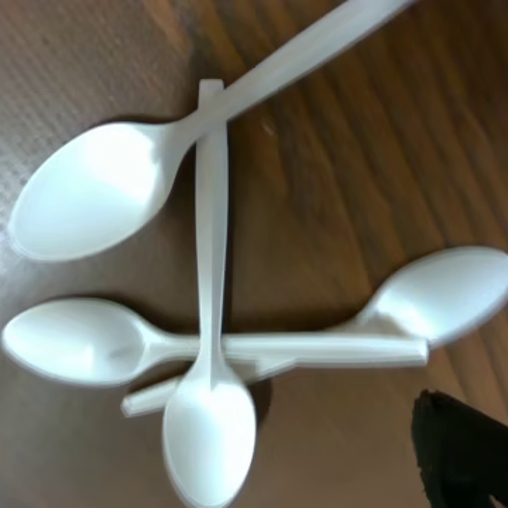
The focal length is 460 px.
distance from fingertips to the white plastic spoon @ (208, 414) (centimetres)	9.4
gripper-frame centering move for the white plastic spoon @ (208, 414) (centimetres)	0.8 to the right, 6.7 down
